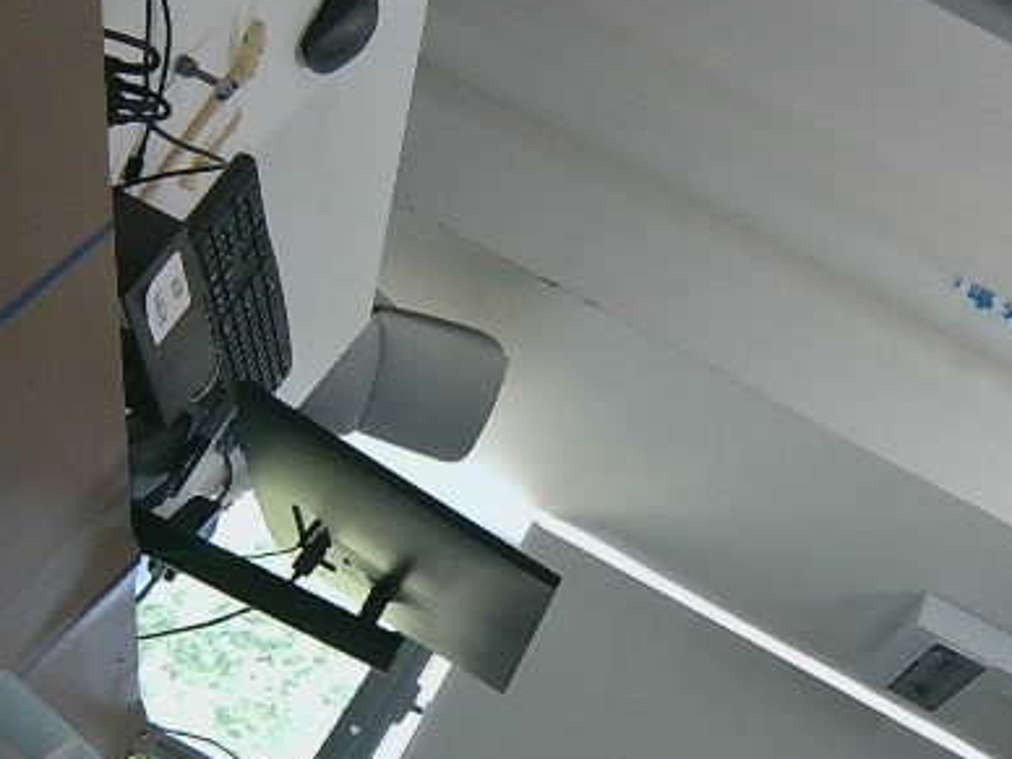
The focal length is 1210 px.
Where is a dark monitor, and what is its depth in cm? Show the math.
Position in the image: (444, 582)
Edge pixels: (247, 459), (530, 635)
Size in pixels = √((530 − 247)² + (635 − 459)²) = 333 px
Physical size ≈ 31.2 cm
Depth = focal length × physical size / size in pixels = 1210 × 31.2 / 333 = 113.4 cm
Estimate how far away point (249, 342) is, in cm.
132.1
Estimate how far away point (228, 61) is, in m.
1.007
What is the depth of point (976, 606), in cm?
258.6
